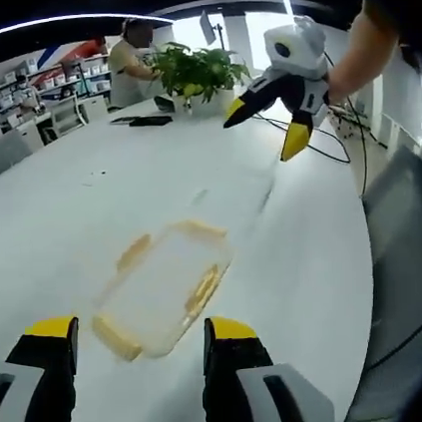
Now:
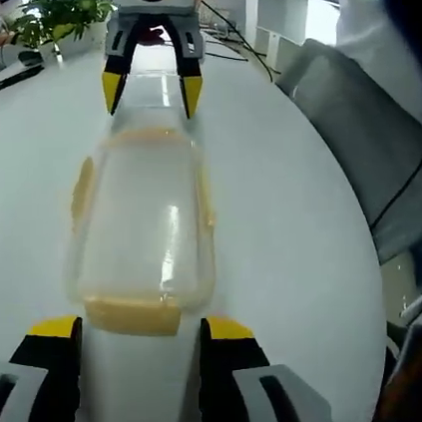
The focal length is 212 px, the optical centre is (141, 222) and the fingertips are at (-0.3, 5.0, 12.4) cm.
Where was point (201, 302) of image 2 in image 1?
[158, 354]
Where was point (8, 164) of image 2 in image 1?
[108, 205]
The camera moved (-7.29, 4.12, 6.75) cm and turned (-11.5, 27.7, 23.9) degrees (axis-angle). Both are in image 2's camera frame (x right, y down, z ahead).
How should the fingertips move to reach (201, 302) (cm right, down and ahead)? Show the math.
In image 1: (158, 354)
Lens distortion: too large to triangulate
Depth by eye ≈ 13.6 cm
Right of the camera ≈ 4.2 cm
Down from the camera ≈ 5.6 cm
From the fingertips = (right, down, depth) − fingertips = (4.2, 5.6, 13.6) − (-0.3, 5.0, 12.4) = (4.5, 0.6, 1.2) cm
Between the fingers? maybe
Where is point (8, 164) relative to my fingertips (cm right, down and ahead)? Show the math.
In image 1: (108, 205)
Lens distortion: too large to triangulate
Depth by eye ≈ 23.9 cm
Right of the camera ≈ -18.1 cm
Down from the camera ≈ -8.0 cm
From the fingertips = (right, down, depth) − fingertips = (-18.1, -8.0, 23.9) − (-0.3, 5.0, 12.4) = (-17.8, -13.0, 11.5) cm
Between the fingers? no
